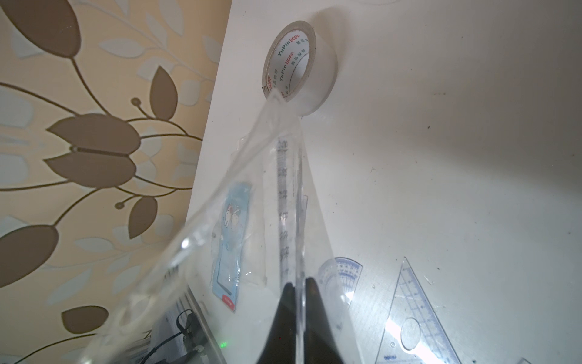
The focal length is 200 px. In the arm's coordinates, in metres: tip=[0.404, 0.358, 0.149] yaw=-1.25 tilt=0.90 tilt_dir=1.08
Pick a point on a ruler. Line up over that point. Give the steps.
Ruler: pixel (415, 340)
Where the gripper would land: (391, 250)
Error right in the image ≈ 0.016 m
Error up in the image ≈ -0.071 m
Image right, in the arm's axes = (cos(yaw), sin(yaw)) = (cos(-1.25), sin(-1.25)) = (0.315, -0.949)
Image up, in the arm's axes = (-sin(yaw), cos(yaw)) = (0.949, 0.315)
Move = error right × image right + error up × image up = 0.016 × (0.315, -0.949) + (-0.071) × (0.949, 0.315) = (-0.062, -0.038) m
Goal = tip + move = (0.404, 0.358) + (-0.062, -0.038) = (0.342, 0.320) m
Length of the move = √((-0.062)² + (-0.038)²) = 0.073 m
Lined up before moving (within 0.02 m)? 0.073 ≥ 0.02, so no
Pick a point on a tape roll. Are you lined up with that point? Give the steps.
Tape roll: pixel (294, 73)
Where the gripper would land: (391, 250)
Error right in the image ≈ -0.123 m
Error up in the image ≈ 0.223 m
Image right, in the arm's axes = (cos(yaw), sin(yaw)) = (cos(-1.25), sin(-1.25)) = (0.315, -0.949)
Image up, in the arm's axes = (-sin(yaw), cos(yaw)) = (0.949, 0.315)
Move = error right × image right + error up × image up = -0.123 × (0.315, -0.949) + 0.223 × (0.949, 0.315) = (0.173, 0.187) m
Goal = tip + move = (0.404, 0.358) + (0.173, 0.187) = (0.577, 0.545) m
Length of the move = √(0.173² + 0.187²) = 0.255 m
Lined up (within 0.02 m)? 0.255 ≥ 0.02, so no
